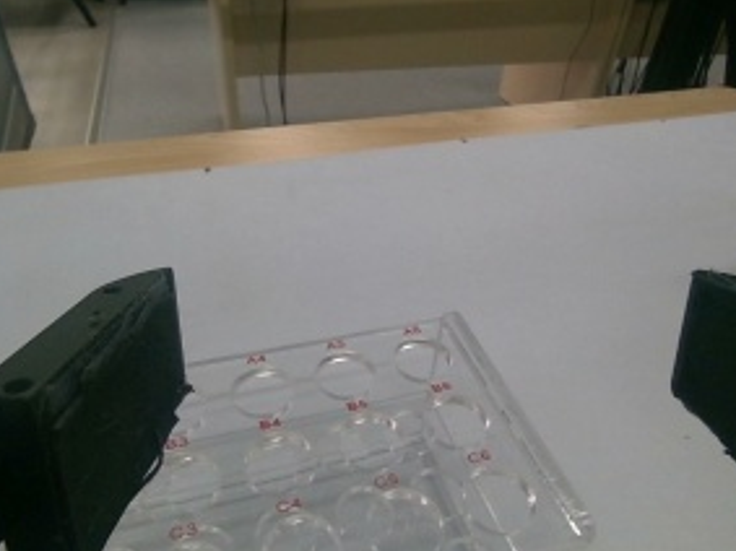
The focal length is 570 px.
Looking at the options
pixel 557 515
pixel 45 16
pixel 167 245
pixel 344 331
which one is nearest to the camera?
pixel 557 515

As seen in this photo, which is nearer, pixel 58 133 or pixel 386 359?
pixel 386 359

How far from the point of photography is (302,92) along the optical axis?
231.1 cm

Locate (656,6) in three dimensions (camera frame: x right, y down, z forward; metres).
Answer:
(0.853, -0.795, 1.670)

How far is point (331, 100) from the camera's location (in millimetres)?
2262

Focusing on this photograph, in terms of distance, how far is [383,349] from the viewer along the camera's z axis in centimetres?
17.2

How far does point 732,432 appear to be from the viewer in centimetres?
8.6

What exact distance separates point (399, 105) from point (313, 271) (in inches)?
81.38

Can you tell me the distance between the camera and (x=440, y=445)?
147 millimetres

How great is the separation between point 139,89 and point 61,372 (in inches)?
101.85

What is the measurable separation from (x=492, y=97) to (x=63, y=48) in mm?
2063

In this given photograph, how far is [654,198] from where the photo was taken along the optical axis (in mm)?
398

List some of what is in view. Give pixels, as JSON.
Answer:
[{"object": "clear plastic rack", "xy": [365, 430]}]

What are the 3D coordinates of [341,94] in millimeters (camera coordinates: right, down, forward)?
(-106, -736, 2317)

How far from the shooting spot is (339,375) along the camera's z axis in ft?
0.538

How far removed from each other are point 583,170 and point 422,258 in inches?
6.99

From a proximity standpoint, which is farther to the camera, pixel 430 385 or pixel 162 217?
pixel 162 217

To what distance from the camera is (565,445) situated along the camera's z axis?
0.757 feet
